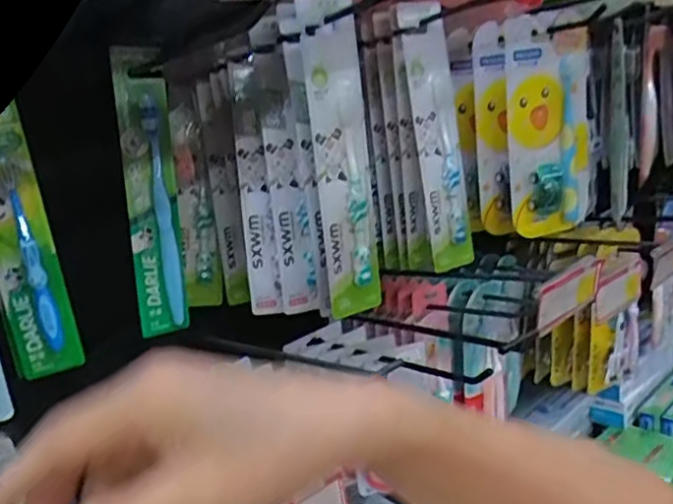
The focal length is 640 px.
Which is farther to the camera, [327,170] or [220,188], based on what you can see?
[220,188]

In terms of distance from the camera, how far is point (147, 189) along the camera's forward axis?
506 millimetres

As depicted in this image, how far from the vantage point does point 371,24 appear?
22.78 inches

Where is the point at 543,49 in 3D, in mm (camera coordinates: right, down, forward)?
(196, -191, 607)

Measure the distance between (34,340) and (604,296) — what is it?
48.6cm

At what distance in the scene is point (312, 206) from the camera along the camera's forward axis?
0.488 meters

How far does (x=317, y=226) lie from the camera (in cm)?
49.4

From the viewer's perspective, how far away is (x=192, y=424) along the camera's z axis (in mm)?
223

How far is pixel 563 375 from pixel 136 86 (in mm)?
671

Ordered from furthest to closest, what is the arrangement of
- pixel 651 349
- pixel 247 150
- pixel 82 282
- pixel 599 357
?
1. pixel 651 349
2. pixel 599 357
3. pixel 82 282
4. pixel 247 150

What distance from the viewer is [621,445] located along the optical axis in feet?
3.083

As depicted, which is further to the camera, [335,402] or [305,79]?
[305,79]

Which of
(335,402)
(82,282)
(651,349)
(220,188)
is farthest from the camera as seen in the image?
(651,349)

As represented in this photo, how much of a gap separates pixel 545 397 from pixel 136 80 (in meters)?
0.759

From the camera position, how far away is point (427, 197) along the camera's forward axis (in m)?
0.584

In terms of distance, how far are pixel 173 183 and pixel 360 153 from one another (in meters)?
0.155

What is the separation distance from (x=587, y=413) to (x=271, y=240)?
2.196ft

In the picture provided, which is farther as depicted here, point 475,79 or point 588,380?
point 588,380

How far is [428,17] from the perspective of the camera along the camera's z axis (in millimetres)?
561

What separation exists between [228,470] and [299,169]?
0.328 meters

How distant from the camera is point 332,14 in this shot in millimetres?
460

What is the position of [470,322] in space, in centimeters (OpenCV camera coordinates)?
(14.8, 7.8, 70.9)

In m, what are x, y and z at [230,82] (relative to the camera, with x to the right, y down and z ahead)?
(-0.088, -0.142, 0.536)
